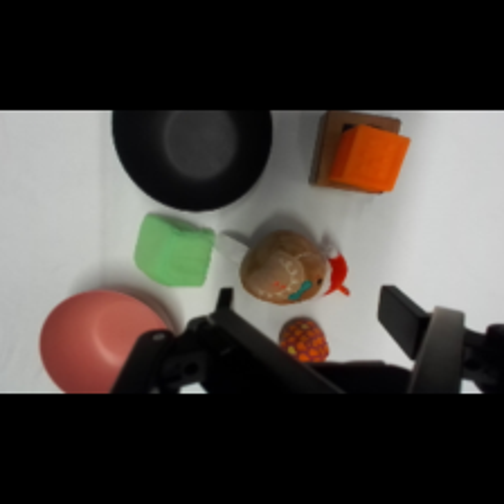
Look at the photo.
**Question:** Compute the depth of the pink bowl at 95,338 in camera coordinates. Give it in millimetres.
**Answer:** 408 millimetres

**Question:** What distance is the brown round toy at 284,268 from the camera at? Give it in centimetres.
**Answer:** 31.3 centimetres

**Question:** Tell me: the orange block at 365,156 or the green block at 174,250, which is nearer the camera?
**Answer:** the orange block

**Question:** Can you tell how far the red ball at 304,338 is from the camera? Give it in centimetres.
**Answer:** 37.0 centimetres

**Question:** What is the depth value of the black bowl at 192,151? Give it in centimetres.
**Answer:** 35.8 centimetres

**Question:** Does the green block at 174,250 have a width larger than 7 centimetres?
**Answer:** yes

